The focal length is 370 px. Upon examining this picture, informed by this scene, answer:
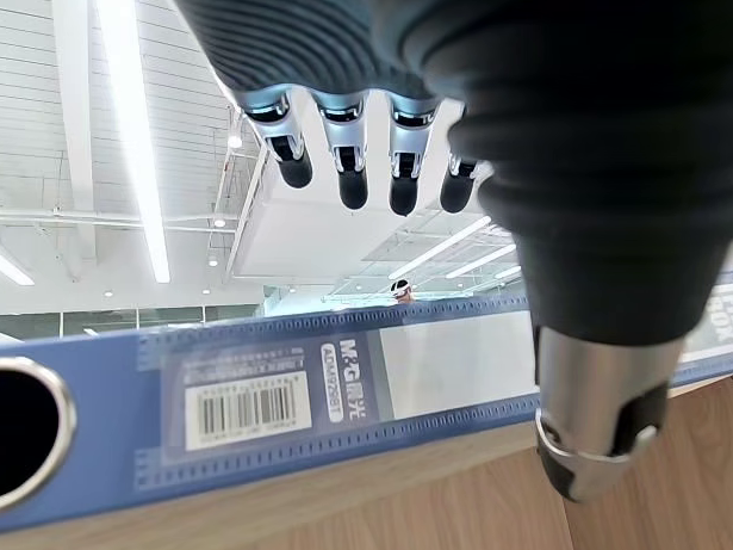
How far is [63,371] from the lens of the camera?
7.3 centimetres

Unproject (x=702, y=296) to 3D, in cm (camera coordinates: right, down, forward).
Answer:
(4.9, 0.3, 5.3)

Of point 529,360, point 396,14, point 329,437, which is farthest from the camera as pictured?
point 529,360

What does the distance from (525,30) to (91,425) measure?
9.4cm

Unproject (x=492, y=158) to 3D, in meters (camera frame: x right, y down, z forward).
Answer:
(0.019, -0.017, 0.056)

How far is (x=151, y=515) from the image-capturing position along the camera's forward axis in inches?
3.22

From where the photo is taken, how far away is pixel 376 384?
86 mm

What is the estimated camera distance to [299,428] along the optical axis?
0.08 meters

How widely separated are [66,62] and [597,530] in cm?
301.6

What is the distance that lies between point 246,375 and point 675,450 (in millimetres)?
619

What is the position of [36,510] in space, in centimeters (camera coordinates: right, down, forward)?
(-5.8, 4.1, 6.5)

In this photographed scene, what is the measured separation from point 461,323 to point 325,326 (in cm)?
3.7

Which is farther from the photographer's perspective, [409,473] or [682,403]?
[682,403]

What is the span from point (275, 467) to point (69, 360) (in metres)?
0.04

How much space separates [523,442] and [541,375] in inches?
3.47

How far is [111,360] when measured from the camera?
7.6 cm

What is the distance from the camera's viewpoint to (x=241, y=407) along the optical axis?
0.255 ft

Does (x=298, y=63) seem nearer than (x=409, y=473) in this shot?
Yes

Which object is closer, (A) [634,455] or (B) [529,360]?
(A) [634,455]

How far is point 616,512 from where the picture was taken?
533 mm

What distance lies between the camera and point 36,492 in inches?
2.57

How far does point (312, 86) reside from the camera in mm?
93

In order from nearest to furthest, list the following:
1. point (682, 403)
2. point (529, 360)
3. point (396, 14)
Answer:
point (396, 14) < point (529, 360) < point (682, 403)
